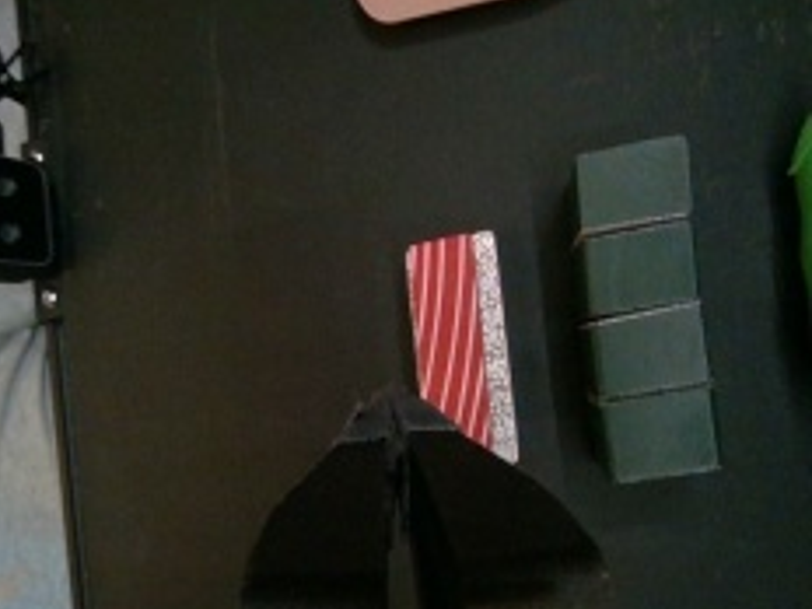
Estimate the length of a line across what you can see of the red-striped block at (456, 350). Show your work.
Physical span ~ 3.4 cm
Endpoints: (419, 355), (506, 345)
Span in pixels = sqrt((506 - 419)**2 + (355 - 345)**2) = 88 px
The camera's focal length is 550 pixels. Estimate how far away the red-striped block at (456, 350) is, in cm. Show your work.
Distance = focal length * physical span / span in pixels = 550 * 3.4 / 88 = 21.2 cm
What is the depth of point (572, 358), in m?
0.226
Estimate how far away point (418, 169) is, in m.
0.243
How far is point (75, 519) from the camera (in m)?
0.281
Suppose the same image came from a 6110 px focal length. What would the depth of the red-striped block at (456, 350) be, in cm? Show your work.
Distance = focal length * physical span / span in pixels = 6110 * 3.4 / 88 = 236.1 cm
